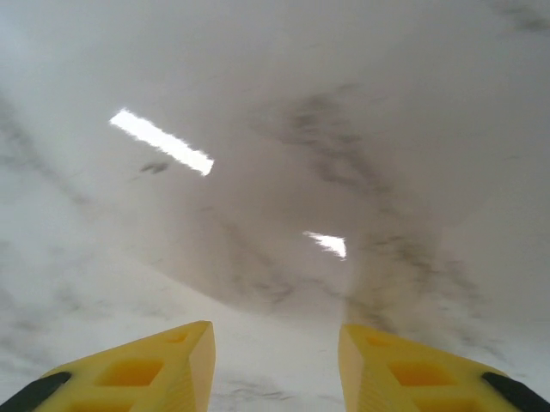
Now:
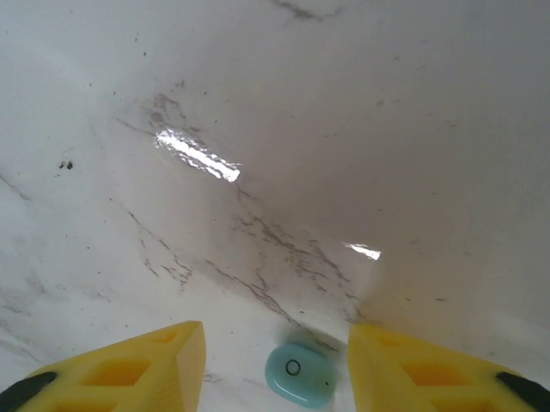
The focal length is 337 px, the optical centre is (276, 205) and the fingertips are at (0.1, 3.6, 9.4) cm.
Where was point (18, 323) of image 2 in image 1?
[29, 340]
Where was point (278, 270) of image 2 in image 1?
[402, 290]
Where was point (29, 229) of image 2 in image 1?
[74, 238]
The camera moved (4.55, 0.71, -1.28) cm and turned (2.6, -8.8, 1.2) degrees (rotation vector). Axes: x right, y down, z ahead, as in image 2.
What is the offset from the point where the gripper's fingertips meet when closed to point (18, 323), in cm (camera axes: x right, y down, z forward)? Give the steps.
Same point in image 1: (29, 340)
Lens distortion: small
Corrected for the turn = (29, 340) rotated by (-2.6, 8.8, -1.2) degrees = (100, 349)
Parallax in x = 100 − 18 = 82 px
Pixels from centre = 100 − 276 = -176 px
Depth = (focal length × move right − pixels from centre × move ahead) ÷ parallax = (337 × 4.55 − (-176) × (-1.28)) ÷ 82 = (1533.35 − 225.28) ÷ 82 = 1308.07 ÷ 82 = 16.0 cm
Right of the camera = (x − centre x) × depth ÷ focal length = (18 − 276) × 16.0 ÷ 337 = -12.2 cm
Down from the camera = (y − centre y) × depth ÷ focal length = (323 − 205) × 16.0 ÷ 337 = 5.6 cm
Offset = (right, down, depth) − fingertips = (-12.2, 5.6, 16.0) − (0.1, 3.6, 9.4) = (-12.3, 2.0, 6.6) cm
Would the fingertips close on that exact spot? no
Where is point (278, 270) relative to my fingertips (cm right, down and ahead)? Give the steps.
Same point in image 1: (402, 290)
Lens distortion: small
Corrected for the turn = (402, 290) rotated by (-2.6, 8.8, -1.2) degrees = (469, 310)
Parallax in x = 469 − 278 = 191 px
Pixels from centre = 469 − 276 = 193 px
Depth = (focal length × move right − pixels from centre × move ahead) ÷ parallax = (337 × 4.55 − 193 × (-1.28)) ÷ 191 = (1533.35 − (-247.04)) ÷ 191 = 1780.39 ÷ 191 = 9.3 cm
Right of the camera = (x − centre x) × depth ÷ focal length = (278 − 276) × 9.3 ÷ 337 = 0.1 cm
Down from the camera = (y − centre y) × depth ÷ focal length = (270 − 205) × 9.3 ÷ 337 = 1.8 cm
Offset = (right, down, depth) − fingertips = (0.1, 1.8, 9.3) − (0.1, 3.6, 9.4) = (0.0, -1.8, -0.1) cm
Would the fingertips close on that exact spot? maybe
